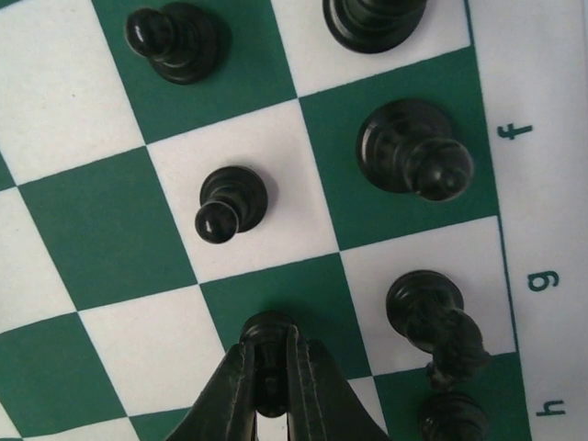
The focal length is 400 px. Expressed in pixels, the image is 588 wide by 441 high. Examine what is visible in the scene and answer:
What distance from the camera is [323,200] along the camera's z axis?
0.306 ft

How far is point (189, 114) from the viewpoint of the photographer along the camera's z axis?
0.09 meters

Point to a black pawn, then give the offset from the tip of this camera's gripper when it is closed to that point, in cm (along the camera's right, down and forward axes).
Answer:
(268, 327), offset (-0.2, -0.8, 0.2)

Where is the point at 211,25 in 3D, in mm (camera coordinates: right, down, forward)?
(-17, -40, 79)

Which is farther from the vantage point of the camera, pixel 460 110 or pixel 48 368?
pixel 48 368

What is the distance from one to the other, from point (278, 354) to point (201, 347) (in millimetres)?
27

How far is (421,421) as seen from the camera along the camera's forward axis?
10.7 centimetres

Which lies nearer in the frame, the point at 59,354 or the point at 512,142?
the point at 512,142

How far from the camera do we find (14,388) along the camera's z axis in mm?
114

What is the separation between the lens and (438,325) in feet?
0.27

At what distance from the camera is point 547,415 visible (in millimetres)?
109

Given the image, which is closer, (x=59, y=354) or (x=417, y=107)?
(x=417, y=107)

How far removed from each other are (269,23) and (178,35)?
0.074 feet

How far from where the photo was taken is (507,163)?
0.09 metres

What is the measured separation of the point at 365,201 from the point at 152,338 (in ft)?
0.23

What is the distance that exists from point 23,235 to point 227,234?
64 mm

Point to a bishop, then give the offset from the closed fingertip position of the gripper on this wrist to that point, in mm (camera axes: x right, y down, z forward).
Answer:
(412, 152), offset (22, -45, -33)

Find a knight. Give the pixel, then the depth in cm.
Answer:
(435,317), 8.4 cm

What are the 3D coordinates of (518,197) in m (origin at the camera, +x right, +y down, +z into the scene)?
(0.050, -0.005, 0.091)

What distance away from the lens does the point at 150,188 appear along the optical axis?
0.09m
